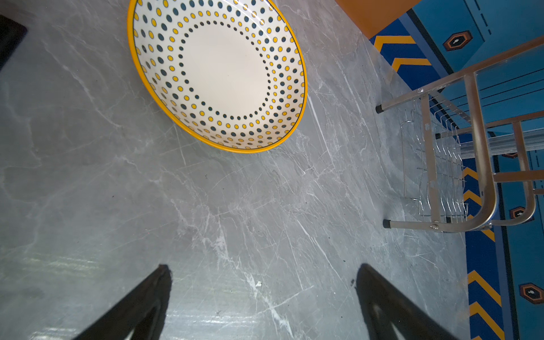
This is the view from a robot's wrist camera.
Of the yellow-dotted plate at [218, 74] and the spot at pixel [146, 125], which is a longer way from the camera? Probably the yellow-dotted plate at [218, 74].
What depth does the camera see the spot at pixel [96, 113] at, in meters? It's about 0.172 meters away.
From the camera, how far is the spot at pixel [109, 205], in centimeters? It's 16.9 centimeters away.
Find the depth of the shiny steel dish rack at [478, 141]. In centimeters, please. Close to 27.2 centimeters.
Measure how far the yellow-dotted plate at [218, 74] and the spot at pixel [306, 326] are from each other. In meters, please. 0.326 meters
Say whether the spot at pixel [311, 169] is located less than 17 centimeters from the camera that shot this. No.
